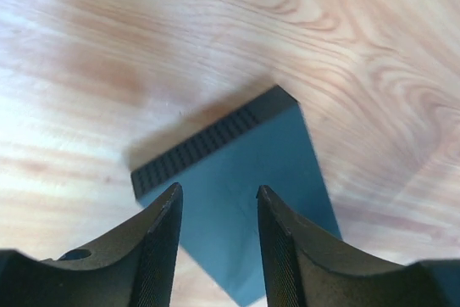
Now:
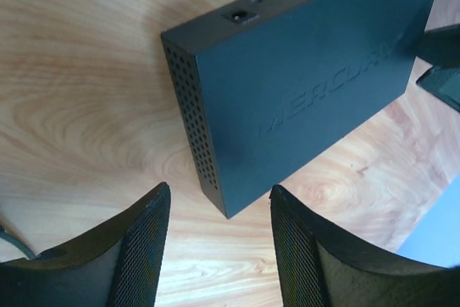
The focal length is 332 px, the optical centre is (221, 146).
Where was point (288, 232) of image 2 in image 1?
on the gripper
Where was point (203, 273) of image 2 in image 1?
out of view
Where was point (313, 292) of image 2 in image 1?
on the gripper
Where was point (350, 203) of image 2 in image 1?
hidden
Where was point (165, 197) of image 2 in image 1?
on the gripper
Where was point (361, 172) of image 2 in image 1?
hidden
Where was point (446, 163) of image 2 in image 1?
out of view
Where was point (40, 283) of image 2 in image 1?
on the gripper
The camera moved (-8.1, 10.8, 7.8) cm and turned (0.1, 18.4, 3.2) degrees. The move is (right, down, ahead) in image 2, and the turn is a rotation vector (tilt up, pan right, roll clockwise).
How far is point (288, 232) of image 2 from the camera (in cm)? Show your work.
Same point in image 1: it moves with the camera, so can't triangulate
Depth ≈ 11.2 cm
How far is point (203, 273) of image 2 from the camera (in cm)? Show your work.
Same point in image 1: out of view, so can't triangulate
Depth ≈ 24.6 cm
